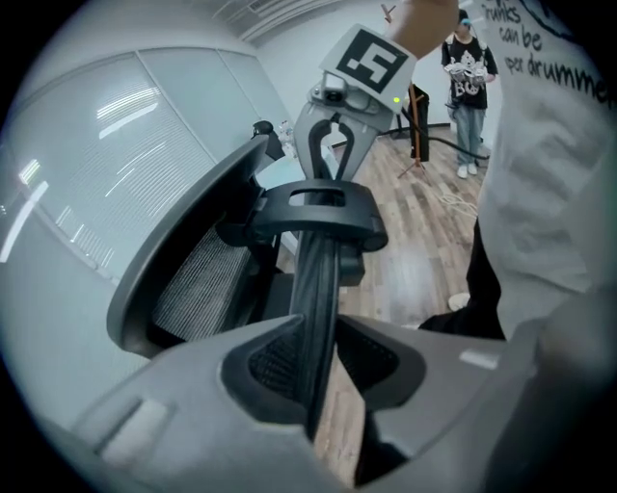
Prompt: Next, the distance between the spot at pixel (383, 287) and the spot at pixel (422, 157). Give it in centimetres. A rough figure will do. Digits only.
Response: 150

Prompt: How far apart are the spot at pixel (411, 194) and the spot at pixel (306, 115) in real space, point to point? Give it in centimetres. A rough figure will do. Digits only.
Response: 170

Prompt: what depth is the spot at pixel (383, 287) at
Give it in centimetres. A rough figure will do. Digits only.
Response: 102

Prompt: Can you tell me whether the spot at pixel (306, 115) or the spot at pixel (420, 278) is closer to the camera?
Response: spot at pixel (306, 115)

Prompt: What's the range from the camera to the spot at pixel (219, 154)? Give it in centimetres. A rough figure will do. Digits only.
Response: 107

